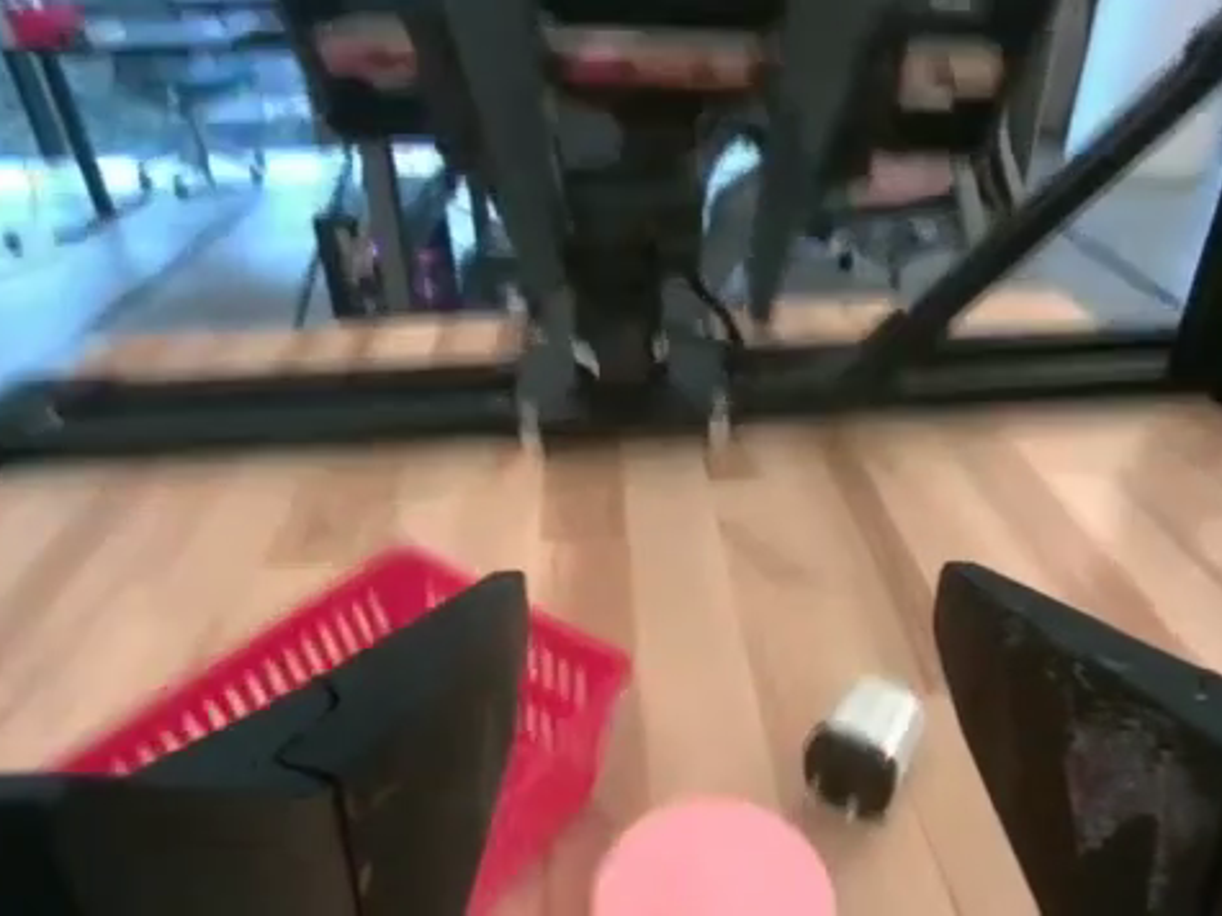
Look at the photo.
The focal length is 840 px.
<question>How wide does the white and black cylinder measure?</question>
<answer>3.0 cm</answer>
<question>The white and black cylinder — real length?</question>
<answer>4.5 cm</answer>
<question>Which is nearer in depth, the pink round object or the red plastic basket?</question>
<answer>The pink round object</answer>
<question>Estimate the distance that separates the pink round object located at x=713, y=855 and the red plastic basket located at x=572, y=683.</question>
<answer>12.4 cm</answer>
